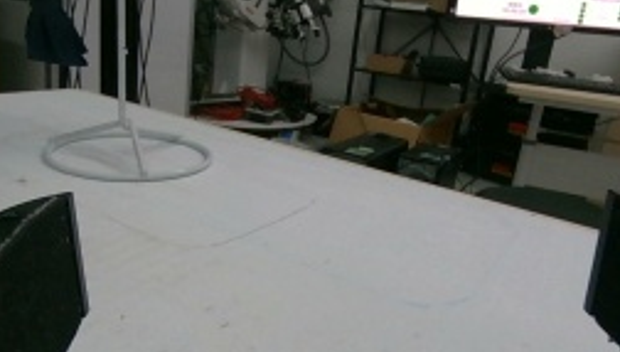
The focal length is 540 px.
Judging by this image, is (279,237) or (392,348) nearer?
(392,348)

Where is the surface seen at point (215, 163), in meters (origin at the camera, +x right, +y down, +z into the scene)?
(-0.082, -0.010, 0.457)

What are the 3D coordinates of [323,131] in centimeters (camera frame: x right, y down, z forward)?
(7.8, -27.8, 339.7)

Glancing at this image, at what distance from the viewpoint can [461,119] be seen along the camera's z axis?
286.2 centimetres

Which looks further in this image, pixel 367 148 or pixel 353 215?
pixel 367 148

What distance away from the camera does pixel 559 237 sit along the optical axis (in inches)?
15.01

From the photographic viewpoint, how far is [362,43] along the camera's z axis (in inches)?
135.45

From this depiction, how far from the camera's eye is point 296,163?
48.3 cm

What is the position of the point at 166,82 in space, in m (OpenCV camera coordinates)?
(-0.649, -0.419, 2.374)

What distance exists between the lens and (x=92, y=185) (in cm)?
37.1

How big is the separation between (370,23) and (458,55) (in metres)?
0.590

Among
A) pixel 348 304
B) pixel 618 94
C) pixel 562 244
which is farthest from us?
pixel 618 94

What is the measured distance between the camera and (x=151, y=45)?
7.391 ft

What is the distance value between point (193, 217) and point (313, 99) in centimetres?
328.6

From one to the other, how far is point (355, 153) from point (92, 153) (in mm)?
1284

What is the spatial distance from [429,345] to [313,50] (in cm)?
339.1

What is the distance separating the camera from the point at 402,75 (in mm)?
3100

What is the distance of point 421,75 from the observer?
3.037 metres

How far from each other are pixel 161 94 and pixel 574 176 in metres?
1.676

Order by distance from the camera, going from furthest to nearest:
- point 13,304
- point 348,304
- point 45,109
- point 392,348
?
point 45,109
point 348,304
point 392,348
point 13,304

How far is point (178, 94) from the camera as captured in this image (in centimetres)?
245.2

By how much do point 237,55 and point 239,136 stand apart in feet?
8.738
